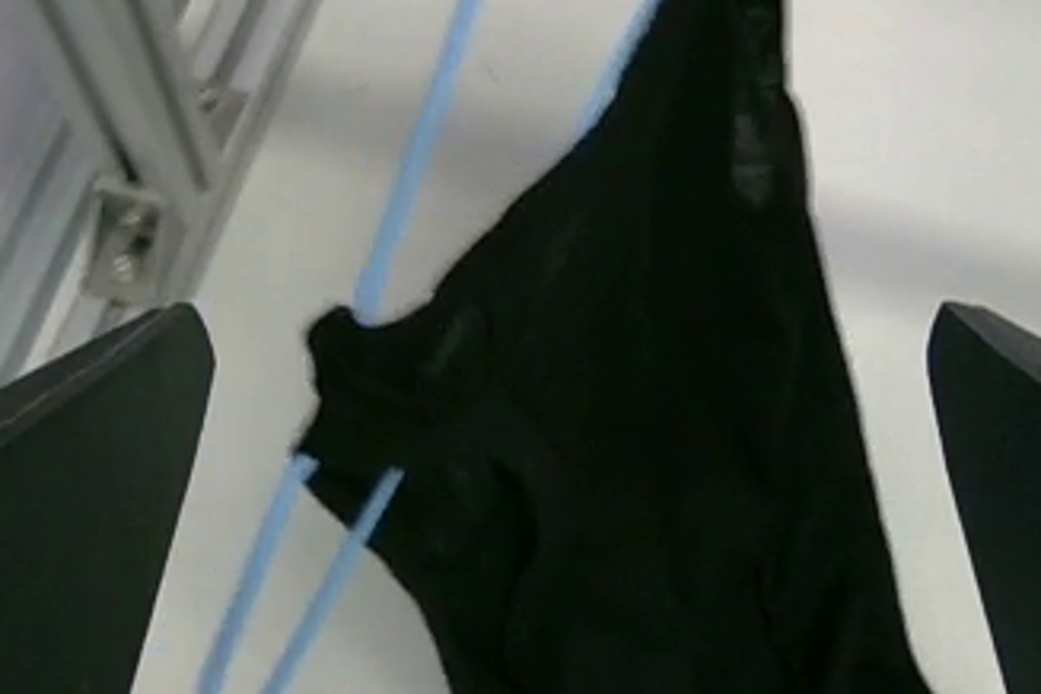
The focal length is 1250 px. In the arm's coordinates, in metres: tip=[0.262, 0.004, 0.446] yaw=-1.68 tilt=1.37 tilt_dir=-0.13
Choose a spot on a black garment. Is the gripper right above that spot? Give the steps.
Black garment: at (631, 539)
Going straight down, the gripper lands at: (513, 652)
Gap right in the picture ≈ 0.044 m
Gap up in the picture ≈ 0.042 m
Picture right, in the arm's axes = (cos(yaw), sin(yaw)) = (cos(-1.68), sin(-1.68)) = (-0.109, -0.994)
Picture up, in the arm's axes = (-sin(yaw), cos(yaw)) = (0.994, -0.109)
Move = gap right × picture right + gap up × picture up = 0.044 × (-0.109, -0.994) + 0.042 × (0.994, -0.109) = (0.037, -0.048) m
Target = tip + move = (0.262, 0.004) + (0.037, -0.048) = (0.299, -0.044) m
Distance to move = √(0.037² + (-0.048)²) = 0.061 m
Lined up (within 0.02 m)? 0.061 ≥ 0.02, so no
